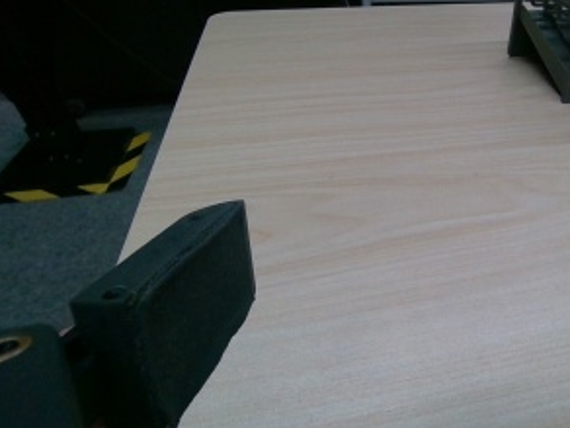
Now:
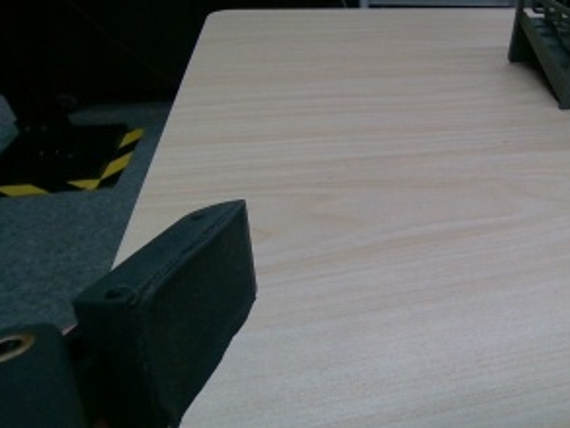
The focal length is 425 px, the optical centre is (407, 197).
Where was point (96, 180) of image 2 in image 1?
[105, 184]
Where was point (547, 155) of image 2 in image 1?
[549, 149]
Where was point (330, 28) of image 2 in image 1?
[330, 27]
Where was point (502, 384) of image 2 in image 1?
[503, 381]
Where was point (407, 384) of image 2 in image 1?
[407, 382]
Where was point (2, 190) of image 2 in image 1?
[14, 196]
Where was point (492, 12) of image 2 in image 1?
[493, 7]
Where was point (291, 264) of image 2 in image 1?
[292, 265]
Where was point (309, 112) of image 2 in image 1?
[309, 112]
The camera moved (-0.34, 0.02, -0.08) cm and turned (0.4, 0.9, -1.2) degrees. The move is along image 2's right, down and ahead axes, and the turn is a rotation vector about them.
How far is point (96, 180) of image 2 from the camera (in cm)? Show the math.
In image 1: (105, 184)
Lens distortion: small
With the camera's turn undone = (105, 184) rotated by (-0.4, -0.9, 1.2) degrees = (95, 180)
Disparity in x = 95 − 96 = -1 px, too small to triangulate
Depth by eye ≈ 116.6 cm
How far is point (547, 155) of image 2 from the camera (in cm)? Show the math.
In image 1: (549, 149)
Lens distortion: small
With the camera's turn undone = (549, 149) rotated by (-0.4, -0.9, 1.2) degrees = (542, 155)
Disparity in x = 542 − 547 = -5 px, too small to triangulate
Depth by eye ≈ 25.0 cm
